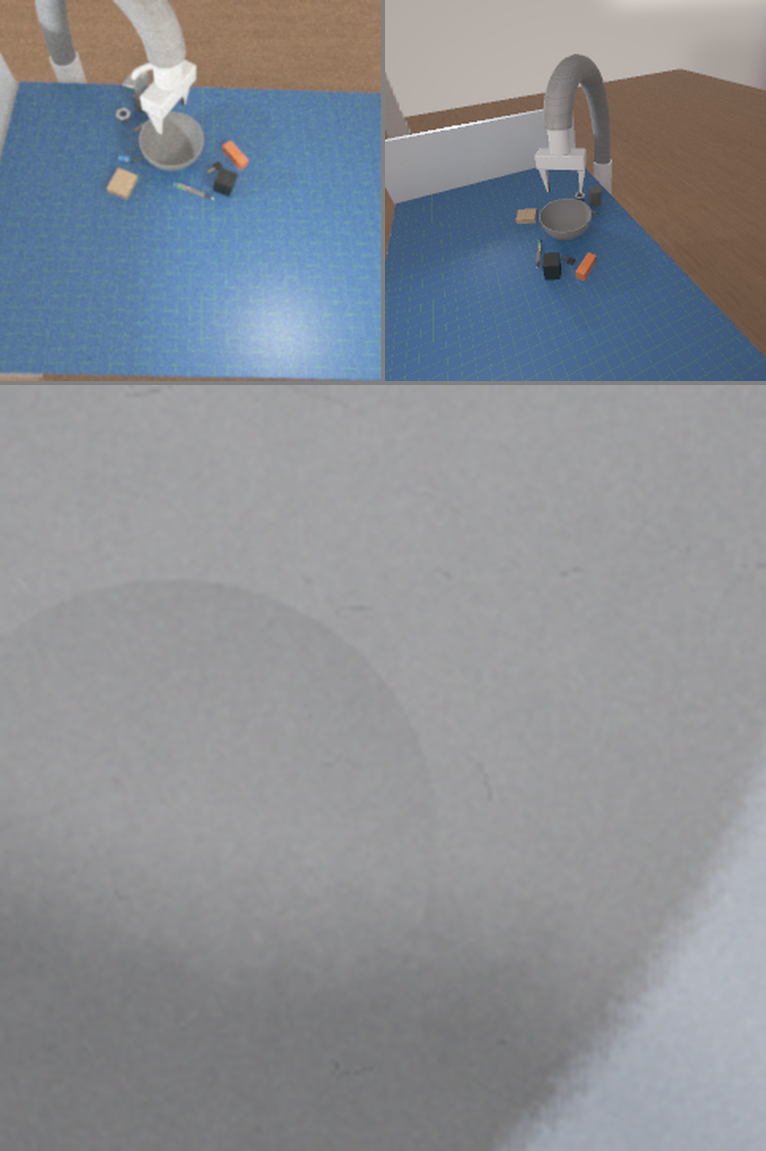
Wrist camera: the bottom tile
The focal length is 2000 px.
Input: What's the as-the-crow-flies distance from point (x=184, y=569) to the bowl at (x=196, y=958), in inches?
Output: approx. 2.1 in
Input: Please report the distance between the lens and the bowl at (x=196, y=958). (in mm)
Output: approx. 268 mm
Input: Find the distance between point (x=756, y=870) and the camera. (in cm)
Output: approx. 24.8 cm
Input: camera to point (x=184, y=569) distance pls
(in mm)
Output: approx. 253 mm
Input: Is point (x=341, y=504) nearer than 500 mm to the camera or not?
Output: yes
